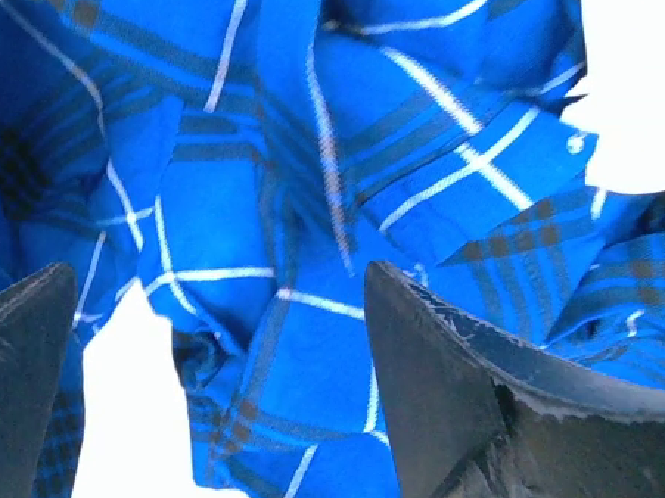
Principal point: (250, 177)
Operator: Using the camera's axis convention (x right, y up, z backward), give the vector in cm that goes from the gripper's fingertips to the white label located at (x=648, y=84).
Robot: (13.8, 5.5, -3.7)
